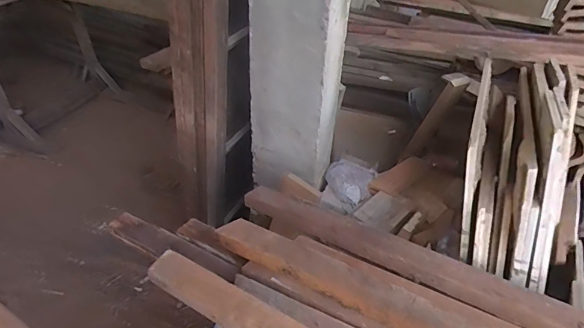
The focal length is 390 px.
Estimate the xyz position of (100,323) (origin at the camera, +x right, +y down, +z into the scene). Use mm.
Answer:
(-712, 591, 1452)

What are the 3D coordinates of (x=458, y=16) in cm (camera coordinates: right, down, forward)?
(100.2, -89.0, 236.2)

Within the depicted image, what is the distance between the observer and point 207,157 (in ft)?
3.843

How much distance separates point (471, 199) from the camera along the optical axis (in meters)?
0.754

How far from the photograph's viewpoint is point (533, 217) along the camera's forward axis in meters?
0.691

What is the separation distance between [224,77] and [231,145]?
256 mm

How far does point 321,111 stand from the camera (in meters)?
1.005

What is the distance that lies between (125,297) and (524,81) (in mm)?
1555

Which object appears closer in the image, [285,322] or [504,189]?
[285,322]

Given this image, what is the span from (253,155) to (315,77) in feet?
1.132

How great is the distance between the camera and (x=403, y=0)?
2467 mm

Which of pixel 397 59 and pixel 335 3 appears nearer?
pixel 335 3

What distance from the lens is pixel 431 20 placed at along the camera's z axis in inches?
95.20

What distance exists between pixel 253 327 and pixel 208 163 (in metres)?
0.645

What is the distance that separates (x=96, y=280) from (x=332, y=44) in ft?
4.686

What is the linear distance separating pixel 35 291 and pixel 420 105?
1.845 m

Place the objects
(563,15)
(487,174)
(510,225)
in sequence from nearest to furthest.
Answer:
(510,225), (487,174), (563,15)

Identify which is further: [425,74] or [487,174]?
[425,74]

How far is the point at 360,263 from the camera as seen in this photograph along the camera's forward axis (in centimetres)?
77.4

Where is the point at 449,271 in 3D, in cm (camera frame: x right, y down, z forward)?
(29.0, 19.8, 72.1)

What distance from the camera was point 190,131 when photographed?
1.127 meters

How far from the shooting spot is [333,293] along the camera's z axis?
0.699 m

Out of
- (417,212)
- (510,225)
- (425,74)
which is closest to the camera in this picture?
(510,225)
